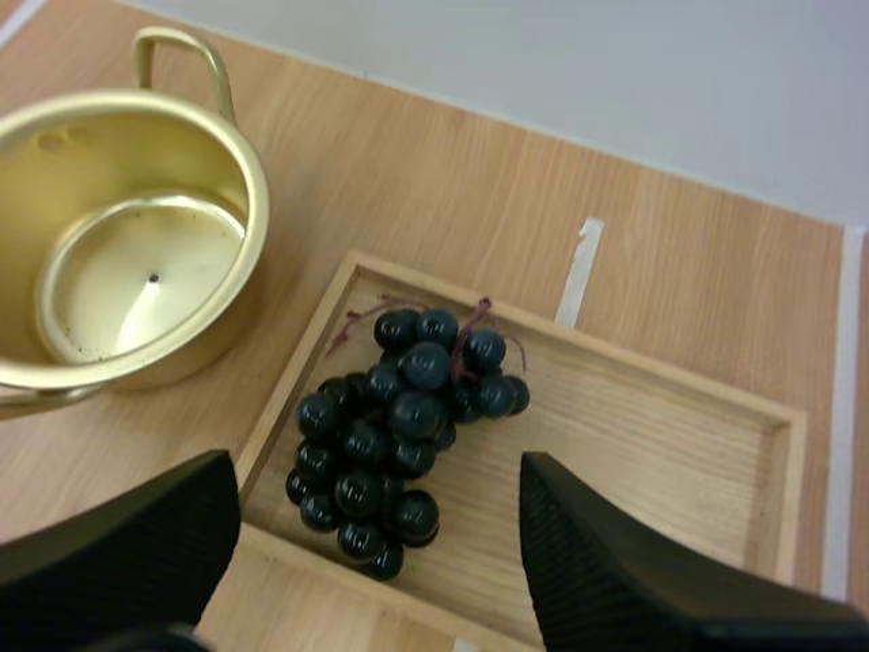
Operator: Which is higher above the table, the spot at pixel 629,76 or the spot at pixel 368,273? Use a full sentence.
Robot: Of the spot at pixel 629,76 and the spot at pixel 368,273, the spot at pixel 629,76 is higher.
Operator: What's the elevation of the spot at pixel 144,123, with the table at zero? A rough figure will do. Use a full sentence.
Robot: Relative to the table, the height of the spot at pixel 144,123 is 6 cm.
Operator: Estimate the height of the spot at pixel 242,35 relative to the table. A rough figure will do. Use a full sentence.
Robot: Relative to the table, the height of the spot at pixel 242,35 is 0 cm.
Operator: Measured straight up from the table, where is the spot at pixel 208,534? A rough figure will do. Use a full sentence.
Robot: Measured up from the table, the spot at pixel 208,534 is at 17 cm.
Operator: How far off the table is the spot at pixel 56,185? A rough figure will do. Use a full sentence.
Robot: The spot at pixel 56,185 is 4 cm above the table.
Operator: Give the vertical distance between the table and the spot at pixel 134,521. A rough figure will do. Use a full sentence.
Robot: Measured up from the table, the spot at pixel 134,521 is at 20 cm.
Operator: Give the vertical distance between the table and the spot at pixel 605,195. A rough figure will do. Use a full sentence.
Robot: Measured up from the table, the spot at pixel 605,195 is at 0 cm.
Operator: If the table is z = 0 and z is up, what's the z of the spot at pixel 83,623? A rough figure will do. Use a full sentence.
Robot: Relative to the table, the height of the spot at pixel 83,623 is 20 cm.
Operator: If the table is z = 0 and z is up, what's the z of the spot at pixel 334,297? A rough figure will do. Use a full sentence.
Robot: Relative to the table, the height of the spot at pixel 334,297 is 2 cm.
